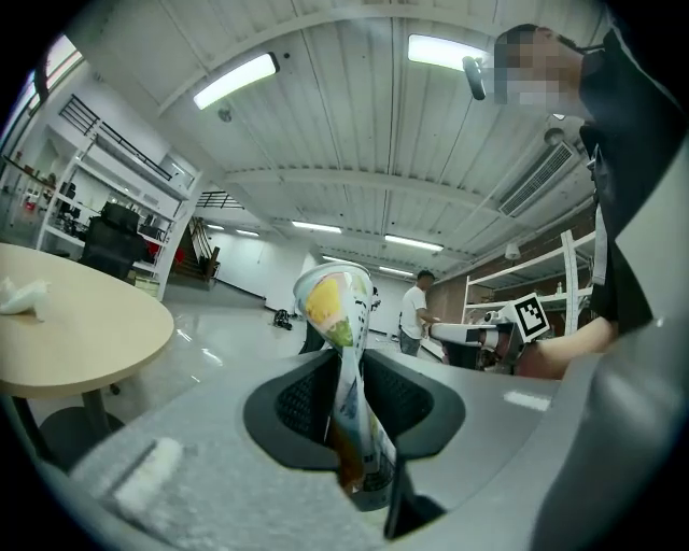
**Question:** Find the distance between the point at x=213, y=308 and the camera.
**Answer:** about 3.06 m

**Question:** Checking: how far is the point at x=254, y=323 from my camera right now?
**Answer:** about 3.23 m

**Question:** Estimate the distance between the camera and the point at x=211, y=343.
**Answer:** about 1.64 m

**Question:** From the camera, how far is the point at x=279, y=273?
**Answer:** about 5.19 m

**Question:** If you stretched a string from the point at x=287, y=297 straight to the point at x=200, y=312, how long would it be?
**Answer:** about 2.77 m

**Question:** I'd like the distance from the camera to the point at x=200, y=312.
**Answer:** about 2.46 m

